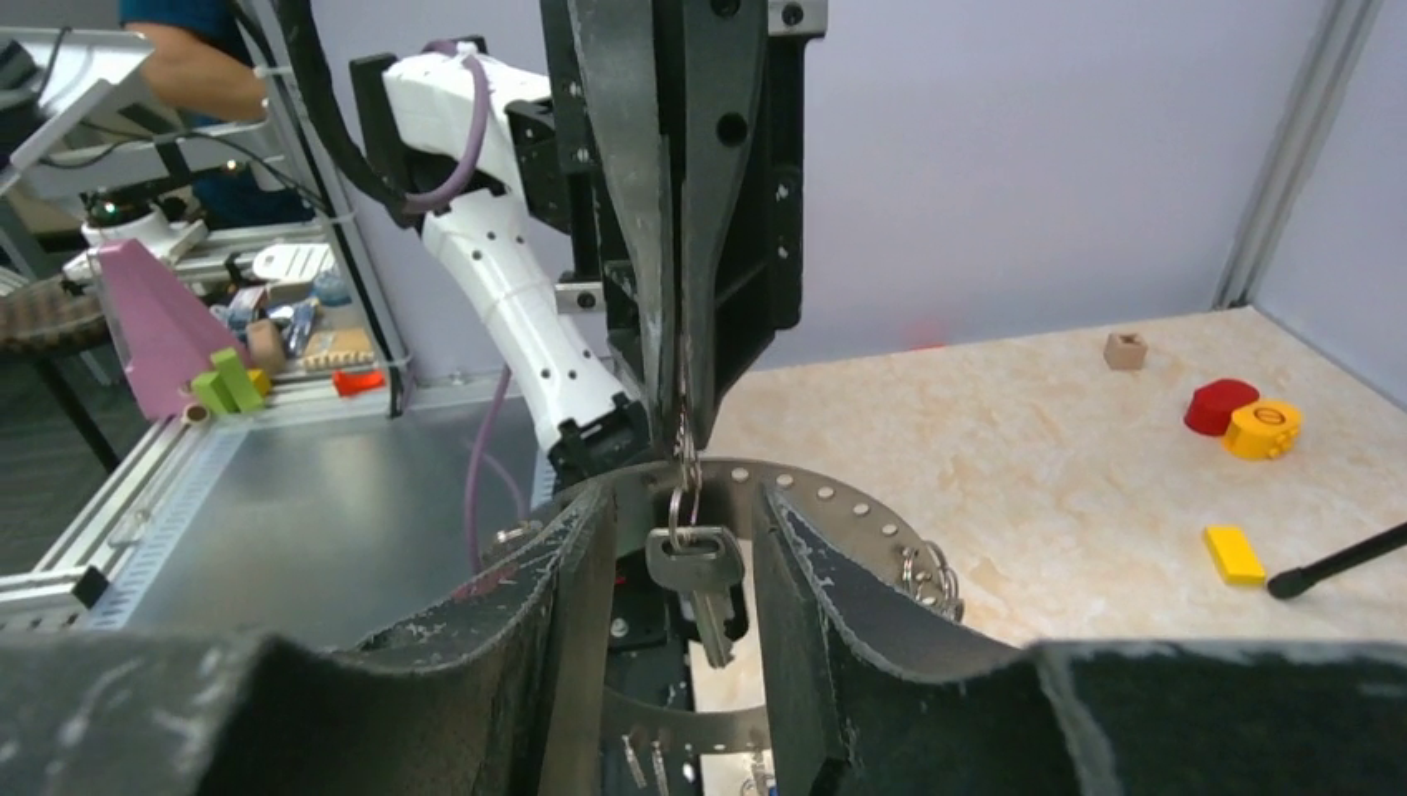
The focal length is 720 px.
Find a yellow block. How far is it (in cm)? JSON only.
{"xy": [1238, 564], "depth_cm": 54.4}
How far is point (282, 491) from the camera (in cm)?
71.8
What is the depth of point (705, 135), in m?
0.174
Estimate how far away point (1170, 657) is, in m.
0.033
